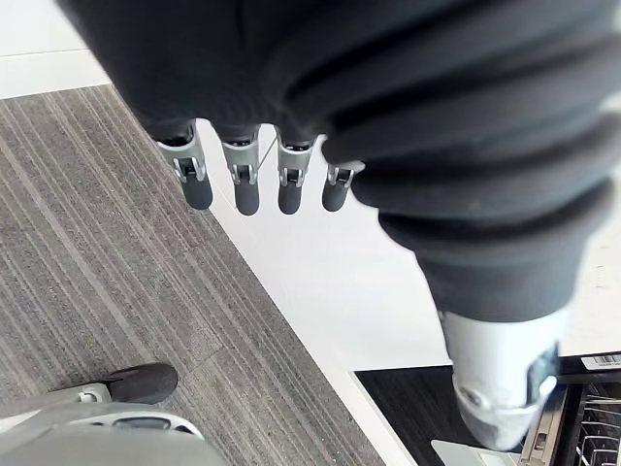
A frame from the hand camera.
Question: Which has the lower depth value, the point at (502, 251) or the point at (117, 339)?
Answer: the point at (502, 251)

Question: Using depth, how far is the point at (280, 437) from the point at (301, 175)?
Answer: 62.4 cm

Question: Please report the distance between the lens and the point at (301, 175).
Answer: 16.7 cm

